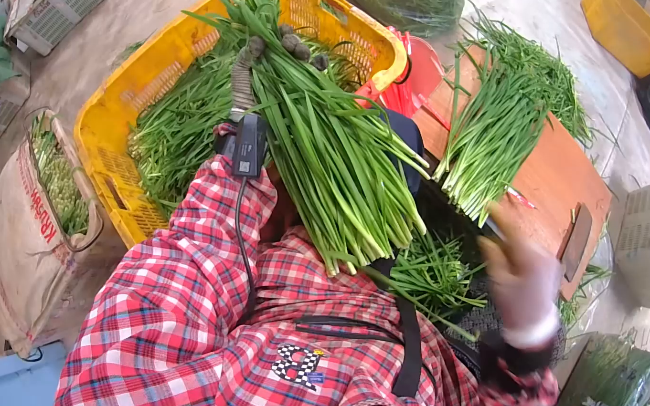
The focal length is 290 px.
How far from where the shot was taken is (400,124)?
1.332 feet

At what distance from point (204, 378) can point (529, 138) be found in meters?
0.73

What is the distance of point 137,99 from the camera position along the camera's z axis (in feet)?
2.08

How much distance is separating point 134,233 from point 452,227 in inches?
28.48

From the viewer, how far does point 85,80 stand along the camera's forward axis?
89.4cm

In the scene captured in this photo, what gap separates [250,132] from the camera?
0.31 m

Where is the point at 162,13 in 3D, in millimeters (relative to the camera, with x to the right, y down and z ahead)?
(-714, -841, 951)

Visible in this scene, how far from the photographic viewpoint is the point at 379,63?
60.8 cm

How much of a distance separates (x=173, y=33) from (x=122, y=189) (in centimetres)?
39.4

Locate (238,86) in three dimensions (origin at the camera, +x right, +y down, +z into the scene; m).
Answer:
(-0.111, -0.151, 0.349)

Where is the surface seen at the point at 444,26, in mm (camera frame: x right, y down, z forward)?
(463, -657, 898)

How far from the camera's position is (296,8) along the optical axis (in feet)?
2.23

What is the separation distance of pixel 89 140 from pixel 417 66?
92.2 cm

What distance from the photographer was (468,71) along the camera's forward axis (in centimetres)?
58.3

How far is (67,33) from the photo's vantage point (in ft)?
3.06

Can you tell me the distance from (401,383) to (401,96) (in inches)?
30.84

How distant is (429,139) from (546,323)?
43.0 centimetres

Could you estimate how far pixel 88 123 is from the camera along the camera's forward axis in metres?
0.52
